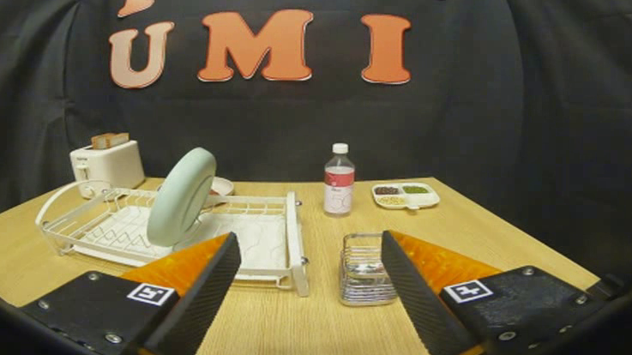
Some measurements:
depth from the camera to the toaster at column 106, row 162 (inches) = 20.7
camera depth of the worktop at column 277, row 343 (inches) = 9.8
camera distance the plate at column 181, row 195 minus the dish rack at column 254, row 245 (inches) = -5.4
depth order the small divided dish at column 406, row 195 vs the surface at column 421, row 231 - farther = small divided dish at column 406, row 195
